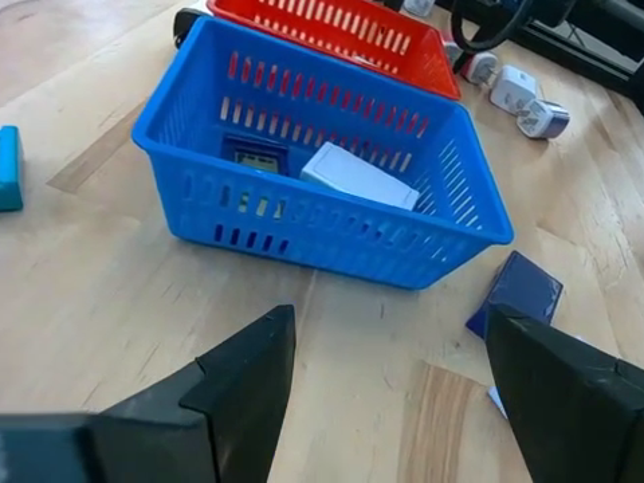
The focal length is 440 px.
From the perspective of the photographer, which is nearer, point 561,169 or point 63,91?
point 63,91

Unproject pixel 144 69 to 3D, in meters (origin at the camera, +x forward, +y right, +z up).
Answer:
(0.274, -0.108, 0.105)

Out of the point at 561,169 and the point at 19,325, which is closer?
the point at 19,325

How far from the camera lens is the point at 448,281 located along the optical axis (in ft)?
0.76

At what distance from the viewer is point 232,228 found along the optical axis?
0.591 ft

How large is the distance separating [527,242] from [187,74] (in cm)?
22.5

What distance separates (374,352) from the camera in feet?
0.62

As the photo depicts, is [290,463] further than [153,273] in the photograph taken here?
No

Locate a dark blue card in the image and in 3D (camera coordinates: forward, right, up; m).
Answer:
[519,291], at (0.217, 0.102, -0.026)

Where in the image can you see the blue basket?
(459, 220)

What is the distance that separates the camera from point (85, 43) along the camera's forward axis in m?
0.27

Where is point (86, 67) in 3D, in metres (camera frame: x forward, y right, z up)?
(0.256, -0.133, 0.099)

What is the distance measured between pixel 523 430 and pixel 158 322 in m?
0.13

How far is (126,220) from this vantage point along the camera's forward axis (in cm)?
19.6

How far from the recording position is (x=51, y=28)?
0.883 ft

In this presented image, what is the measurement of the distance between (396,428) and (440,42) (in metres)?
0.26

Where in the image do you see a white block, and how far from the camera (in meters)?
(361, 180), 0.236 meters

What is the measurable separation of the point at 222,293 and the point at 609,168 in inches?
15.99

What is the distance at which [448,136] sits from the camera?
24.3 centimetres

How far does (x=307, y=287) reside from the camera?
201 millimetres
